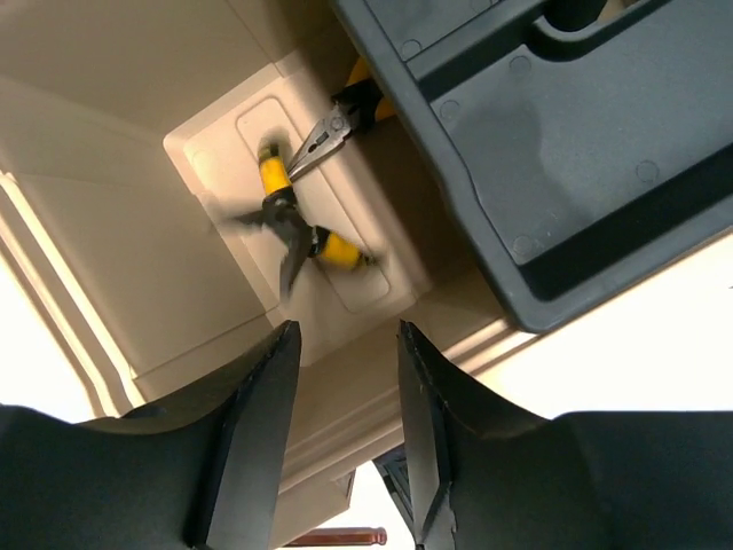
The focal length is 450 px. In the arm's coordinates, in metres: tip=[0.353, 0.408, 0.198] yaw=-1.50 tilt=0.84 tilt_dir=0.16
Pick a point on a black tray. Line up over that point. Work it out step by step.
Black tray: pixel (576, 138)
Going straight down, the gripper lands at: (379, 292)
Error right in the image ≈ 0.086 m
Error up in the image ≈ 0.074 m
Image right, in the arm's axes = (cos(yaw), sin(yaw)) = (cos(-1.50), sin(-1.50)) = (0.071, -0.997)
Image up, in the arm's axes = (-sin(yaw), cos(yaw)) = (0.997, 0.071)
Move = error right × image right + error up × image up = 0.086 × (0.071, -0.997) + 0.074 × (0.997, 0.071) = (0.080, -0.080) m
Target = tip + move = (0.353, 0.408) + (0.080, -0.080) = (0.433, 0.328) m
Distance to move = √(0.080² + (-0.080)²) = 0.113 m
Lined up already (within 0.02 m)? 0.113 ≥ 0.02, so no
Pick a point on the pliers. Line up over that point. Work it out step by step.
Pliers: pixel (362, 105)
Going straight down, the gripper lands at: (379, 292)
Error right in the image ≈ -0.012 m
Error up in the image ≈ 0.124 m
Image right, in the arm's axes = (cos(yaw), sin(yaw)) = (cos(-1.50), sin(-1.50)) = (0.071, -0.997)
Image up, in the arm's axes = (-sin(yaw), cos(yaw)) = (0.997, 0.071)
Move = error right × image right + error up × image up = -0.012 × (0.071, -0.997) + 0.124 × (0.997, 0.071) = (0.123, 0.021) m
Target = tip + move = (0.353, 0.408) + (0.123, 0.021) = (0.476, 0.429) m
Distance to move = √(0.123² + 0.021²) = 0.125 m
Lined up already (within 0.02 m)? 0.125 ≥ 0.02, so no
